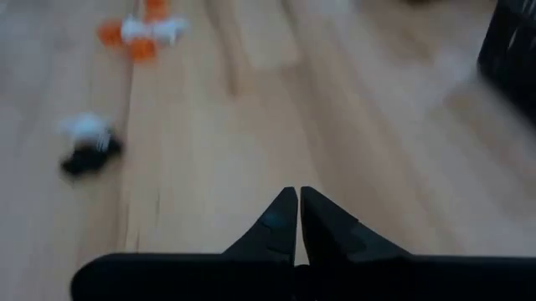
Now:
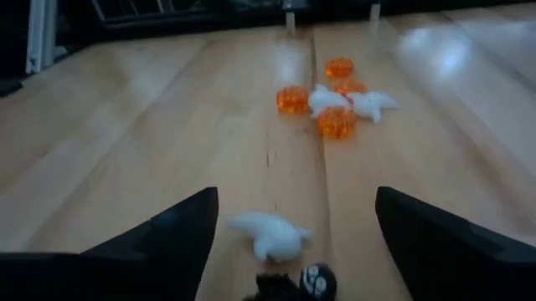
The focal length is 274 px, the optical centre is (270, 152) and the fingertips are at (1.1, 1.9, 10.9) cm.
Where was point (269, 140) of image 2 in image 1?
[91, 67]
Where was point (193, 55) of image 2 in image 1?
out of view
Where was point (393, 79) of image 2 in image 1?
[196, 4]
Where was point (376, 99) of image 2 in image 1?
[174, 24]
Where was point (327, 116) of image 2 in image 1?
[134, 41]
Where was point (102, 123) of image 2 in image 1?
out of view
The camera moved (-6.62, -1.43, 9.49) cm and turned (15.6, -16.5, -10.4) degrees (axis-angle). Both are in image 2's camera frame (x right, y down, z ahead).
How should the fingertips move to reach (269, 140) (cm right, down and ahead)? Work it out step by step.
In image 1: (91, 67)
Lens distortion: small
Without the rotation = (91, 67) rotated by (-15.6, 16.5, 10.4) degrees = (202, 130)
Parallax in x = 202 - 269 = -67 px
Pixels from centre = 202 - 270 = -68 px
Depth = (focal length × move right - pixels from centre × move ahead) / parallax = (274 × (-6.62) - (-68) × 9.49) / (-67) = (-1813.88 - (-645.32)) / (-67) = -1168.56 / (-67) = 17.4 cm
Right of the camera = (x - centre x) × depth / focal length = (269 - 270) × 17.4 / 274 = -0.1 cm
Down from the camera = (y - centre y) × depth / focal length = (140 - 152) × 17.4 / 274 = -0.8 cm
From the fingertips = (right, down, depth) - fingertips = (-0.1, -0.8, 17.4) - (1.1, 1.9, 10.9) = (-1.2, -2.7, 6.5) cm
Would closing now pinch that exact spot? no
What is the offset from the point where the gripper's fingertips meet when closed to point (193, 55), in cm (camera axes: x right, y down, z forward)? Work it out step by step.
In image 1: out of view, so can't triangulate
Depth by eye ≈ 31.4 cm
Right of the camera ≈ -9.0 cm
Down from the camera ≈ -11.2 cm
From the fingertips = (right, down, depth) - fingertips = (-9.0, -11.2, 31.4) - (1.1, 1.9, 10.9) = (-10.1, -13.1, 20.5) cm
Would closing now pinch that exact spot? no
